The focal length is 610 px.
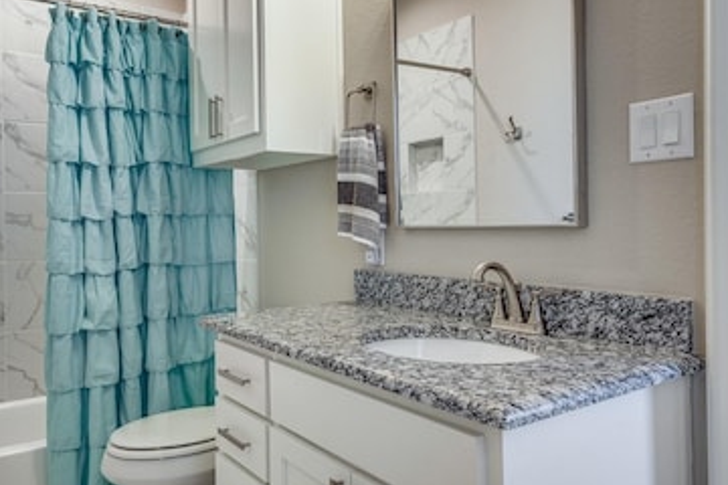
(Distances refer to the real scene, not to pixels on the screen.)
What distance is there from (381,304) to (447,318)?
0.92 feet

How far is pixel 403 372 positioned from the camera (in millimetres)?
1020

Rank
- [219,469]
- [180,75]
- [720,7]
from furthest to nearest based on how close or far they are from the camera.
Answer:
[180,75] > [219,469] > [720,7]

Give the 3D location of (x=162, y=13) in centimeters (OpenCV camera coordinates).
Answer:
(-96, -109, 280)

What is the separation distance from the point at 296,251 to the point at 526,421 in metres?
1.52

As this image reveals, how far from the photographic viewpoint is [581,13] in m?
1.29

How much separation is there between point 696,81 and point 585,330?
1.69ft

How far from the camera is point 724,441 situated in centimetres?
109

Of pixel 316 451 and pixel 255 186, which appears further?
pixel 255 186

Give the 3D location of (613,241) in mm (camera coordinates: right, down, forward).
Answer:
(500, -2, 1262)

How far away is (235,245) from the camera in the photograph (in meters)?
2.45

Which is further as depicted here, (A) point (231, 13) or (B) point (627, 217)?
(A) point (231, 13)

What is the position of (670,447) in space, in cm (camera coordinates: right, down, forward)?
(53, 36, 109)

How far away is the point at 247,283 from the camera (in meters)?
2.63

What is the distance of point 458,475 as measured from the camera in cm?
90

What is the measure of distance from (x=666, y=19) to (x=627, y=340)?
2.00 feet

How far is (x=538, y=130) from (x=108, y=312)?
5.17 feet

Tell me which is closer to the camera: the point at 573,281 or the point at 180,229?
the point at 573,281

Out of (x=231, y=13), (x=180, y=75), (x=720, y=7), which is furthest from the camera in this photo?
(x=180, y=75)

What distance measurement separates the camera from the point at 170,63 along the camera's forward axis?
2257mm

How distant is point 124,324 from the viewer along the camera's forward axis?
2163 mm

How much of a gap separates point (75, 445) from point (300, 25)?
163 cm

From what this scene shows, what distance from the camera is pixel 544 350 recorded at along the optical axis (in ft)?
3.98
